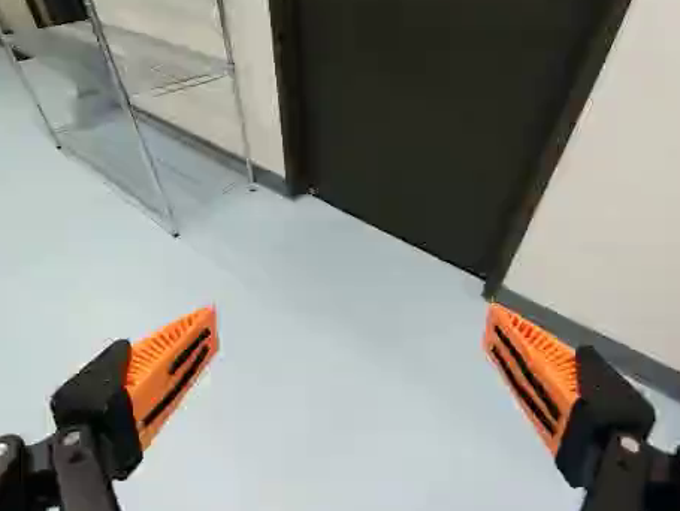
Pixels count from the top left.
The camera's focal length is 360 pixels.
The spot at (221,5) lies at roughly 1113 mm from the camera.
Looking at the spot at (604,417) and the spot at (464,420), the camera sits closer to the spot at (604,417).
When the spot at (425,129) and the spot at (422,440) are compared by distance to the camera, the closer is the spot at (422,440).
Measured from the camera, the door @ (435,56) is 921 mm away.
